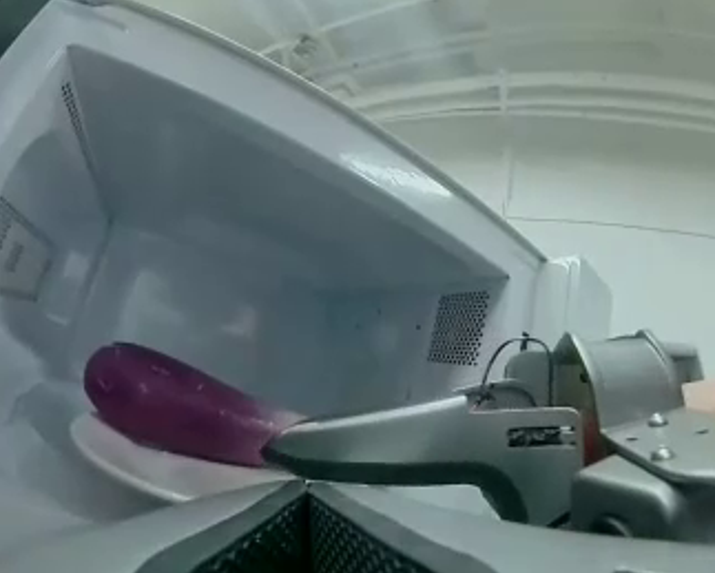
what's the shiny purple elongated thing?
It's an eggplant.
How far do you reckon the eggplant @ (171,399) is from pixel (129,142)? (in centimetres) Leave out the unit.
14.9
Checking: how far is the eggplant @ (171,399) from my camera right now? (in centimetres) Leave out the unit.
13.8
In this picture, how far from the camera is pixel (58,182)? (in centimetres) Leave out the unit.
16.1
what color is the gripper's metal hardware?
Silver-grey
Depth estimate for pixel (479,34), please. (in centimetres) Leave out the unit.
212.5
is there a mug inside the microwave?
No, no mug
